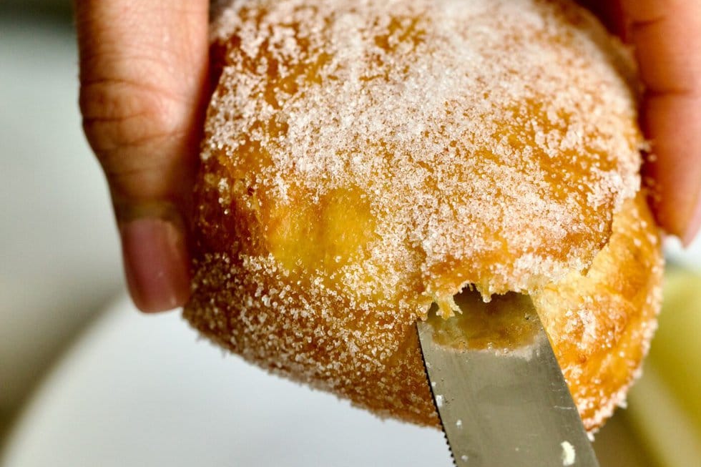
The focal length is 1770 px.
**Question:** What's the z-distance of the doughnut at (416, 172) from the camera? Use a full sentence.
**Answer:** In this image, the depth of the doughnut at (416, 172) is roughly 27.2 cm.

